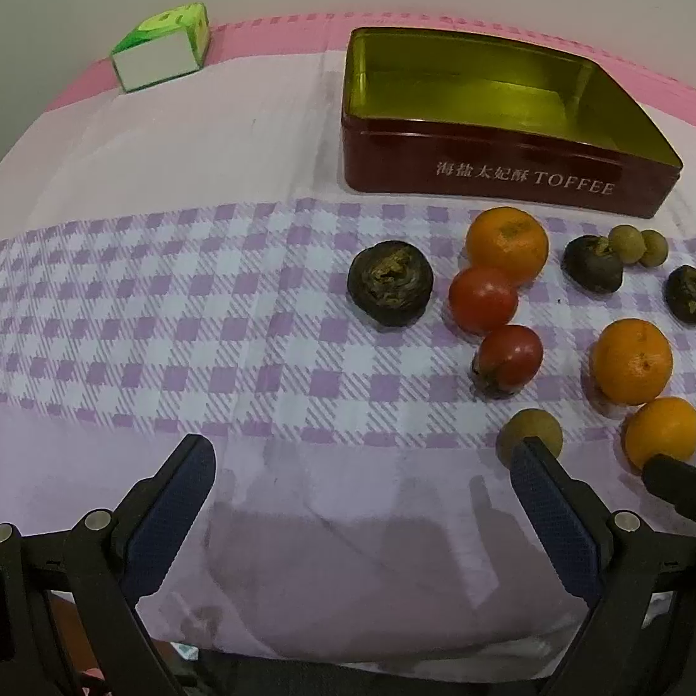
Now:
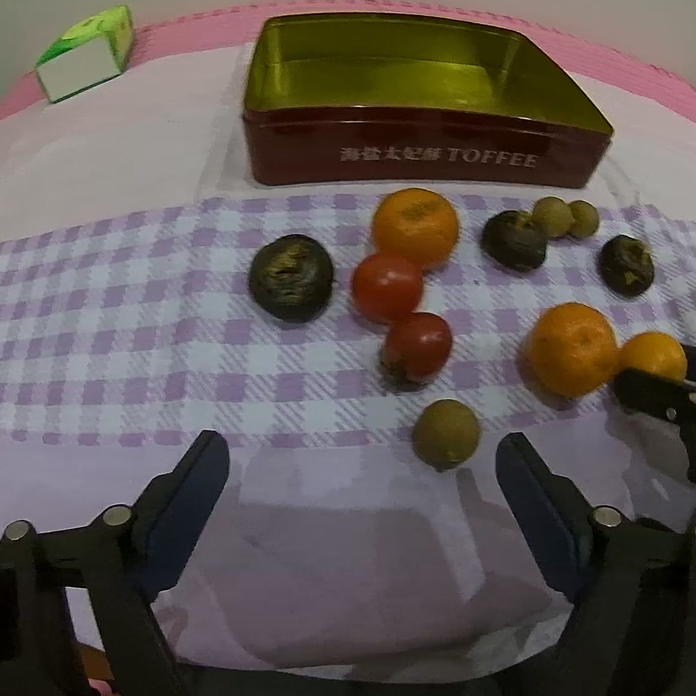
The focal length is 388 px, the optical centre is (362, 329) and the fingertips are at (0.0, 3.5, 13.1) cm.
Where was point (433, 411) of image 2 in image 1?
[521, 419]
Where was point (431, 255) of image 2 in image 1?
[524, 272]
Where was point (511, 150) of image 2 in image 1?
[591, 177]
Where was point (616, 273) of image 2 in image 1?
[681, 302]
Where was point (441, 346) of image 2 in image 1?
[532, 358]
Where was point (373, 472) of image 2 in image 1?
[459, 474]
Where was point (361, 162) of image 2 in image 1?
[453, 177]
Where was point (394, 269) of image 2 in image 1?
[491, 282]
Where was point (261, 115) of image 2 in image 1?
[361, 122]
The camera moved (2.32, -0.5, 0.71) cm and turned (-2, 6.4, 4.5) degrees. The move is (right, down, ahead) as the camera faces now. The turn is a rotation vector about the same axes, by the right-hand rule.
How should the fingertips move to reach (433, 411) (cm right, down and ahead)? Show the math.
Match in image 1: (521, 419)
Lens distortion: too large to triangulate
Depth by eye ≈ 14.1 cm
Right of the camera ≈ 2.7 cm
Down from the camera ≈ 3.1 cm
Offset = (right, down, depth) - fingertips = (2.7, 3.1, 14.1) - (0.0, 3.5, 13.1) = (2.7, -0.4, 1.0) cm
Is that point where the fingertips would close? maybe
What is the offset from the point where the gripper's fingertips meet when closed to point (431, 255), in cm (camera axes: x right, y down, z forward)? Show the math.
Match in image 1: (524, 272)
Lens distortion: too large to triangulate
Depth by eye ≈ 16.8 cm
Right of the camera = (x - centre x) · depth / focal length = (431 - 362) · 16.8 / 388 = 3.0 cm
Down from the camera = (y - centre y) · depth / focal length = (255 - 329) · 16.8 / 388 = -3.2 cm
Offset = (right, down, depth) - fingertips = (3.0, -3.2, 16.8) - (0.0, 3.5, 13.1) = (3.0, -6.7, 3.7) cm
Is that point where the fingertips would close? no
